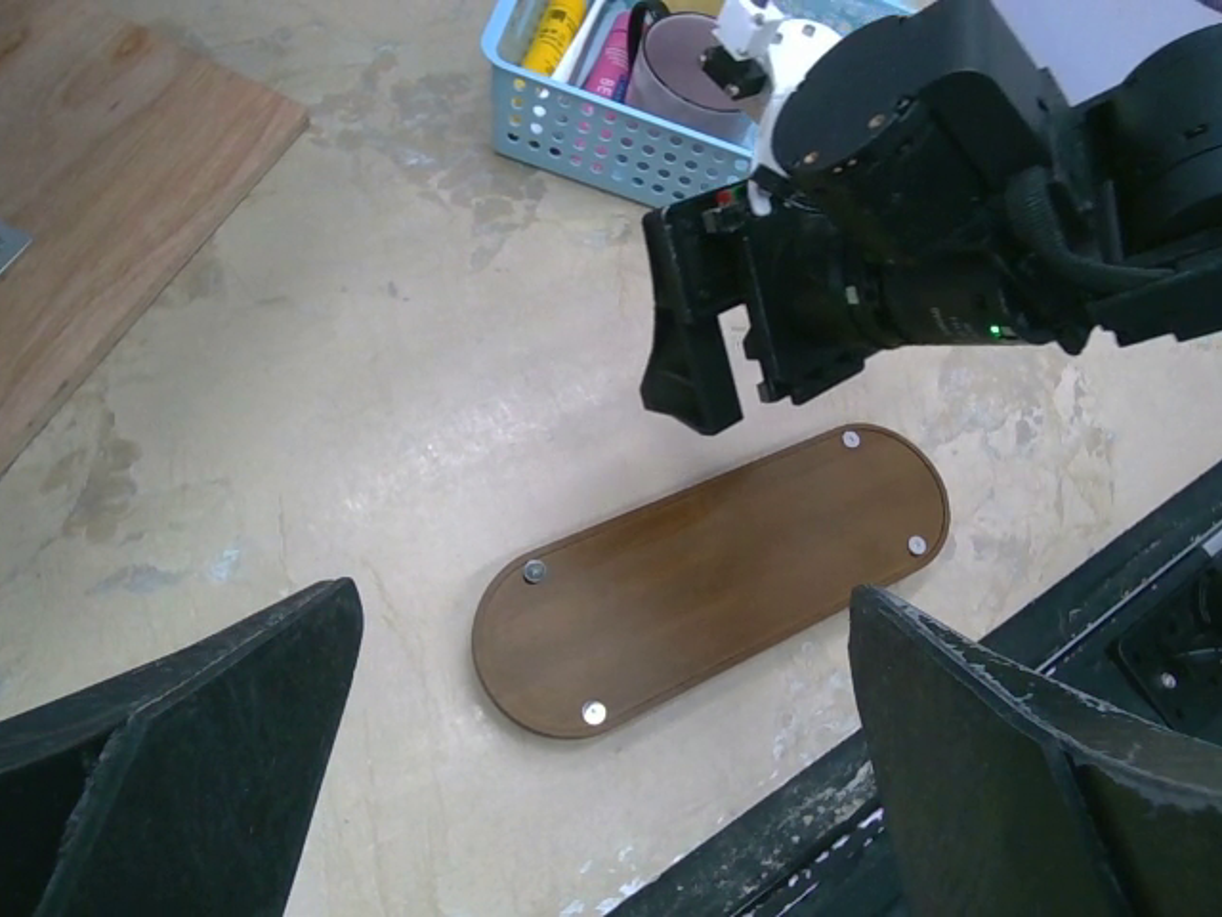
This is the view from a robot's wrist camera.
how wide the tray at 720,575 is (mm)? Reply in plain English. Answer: The tray at 720,575 is roughly 100 millimeters across.
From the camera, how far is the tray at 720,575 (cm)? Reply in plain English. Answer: The depth of the tray at 720,575 is 46.4 centimeters.
